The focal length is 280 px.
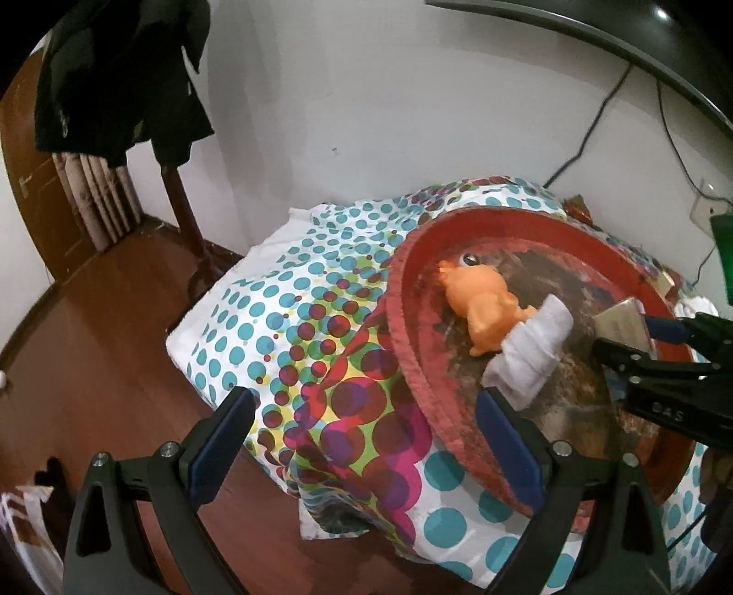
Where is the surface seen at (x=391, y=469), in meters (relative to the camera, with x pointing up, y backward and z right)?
(-0.091, -0.144, 0.015)

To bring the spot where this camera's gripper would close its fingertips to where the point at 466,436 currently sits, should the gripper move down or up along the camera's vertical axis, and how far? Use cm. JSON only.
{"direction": "down", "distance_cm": 4.3}

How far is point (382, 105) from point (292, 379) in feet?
1.691

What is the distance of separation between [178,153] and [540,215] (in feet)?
2.289

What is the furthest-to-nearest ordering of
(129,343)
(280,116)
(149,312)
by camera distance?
1. (149,312)
2. (129,343)
3. (280,116)

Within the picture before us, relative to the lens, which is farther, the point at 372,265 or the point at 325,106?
the point at 325,106

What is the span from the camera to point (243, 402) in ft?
0.312

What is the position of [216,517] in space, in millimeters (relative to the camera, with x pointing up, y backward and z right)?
(-586, -555, -420)

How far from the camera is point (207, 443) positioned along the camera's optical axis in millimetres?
68

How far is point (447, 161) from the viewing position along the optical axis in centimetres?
46.4

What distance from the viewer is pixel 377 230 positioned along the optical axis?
0.548m

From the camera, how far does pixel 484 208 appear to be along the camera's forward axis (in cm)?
28.0

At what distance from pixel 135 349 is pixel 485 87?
57.28 inches

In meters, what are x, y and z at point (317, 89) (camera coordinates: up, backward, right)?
(0.490, -0.477, -0.106)

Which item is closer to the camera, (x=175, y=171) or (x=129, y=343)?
(x=175, y=171)

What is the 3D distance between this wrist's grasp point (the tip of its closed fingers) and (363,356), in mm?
67

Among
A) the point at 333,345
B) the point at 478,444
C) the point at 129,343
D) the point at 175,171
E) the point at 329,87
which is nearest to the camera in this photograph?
the point at 478,444

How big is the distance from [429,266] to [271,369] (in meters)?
0.228

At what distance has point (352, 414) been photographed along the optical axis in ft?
0.553

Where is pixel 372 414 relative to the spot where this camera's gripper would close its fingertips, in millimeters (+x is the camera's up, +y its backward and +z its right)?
(-30, -38, 5)

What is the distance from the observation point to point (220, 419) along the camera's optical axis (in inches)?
3.14

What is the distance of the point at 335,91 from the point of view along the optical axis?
46.4cm

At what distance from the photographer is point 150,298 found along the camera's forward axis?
1.136 metres

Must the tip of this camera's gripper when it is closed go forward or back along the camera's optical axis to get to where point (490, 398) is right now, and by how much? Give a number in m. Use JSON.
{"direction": "back", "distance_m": 0.034}

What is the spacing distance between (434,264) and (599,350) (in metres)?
0.171

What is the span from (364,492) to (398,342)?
0.095 meters

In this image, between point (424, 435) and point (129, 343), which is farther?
point (129, 343)
